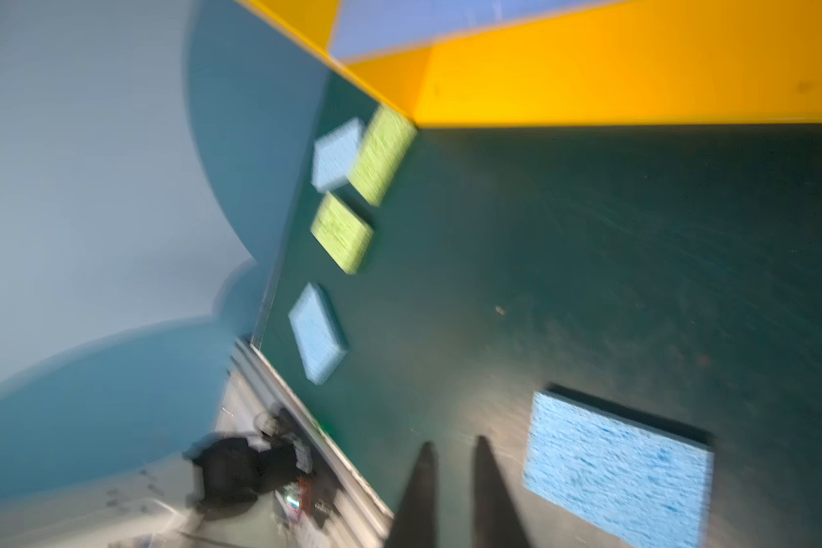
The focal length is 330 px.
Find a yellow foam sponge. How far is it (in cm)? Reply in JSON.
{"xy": [343, 233], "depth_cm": 49.3}
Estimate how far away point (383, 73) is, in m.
0.382
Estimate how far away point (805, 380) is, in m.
0.204
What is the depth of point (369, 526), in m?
0.408
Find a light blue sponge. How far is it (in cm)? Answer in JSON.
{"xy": [629, 476], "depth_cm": 23.9}
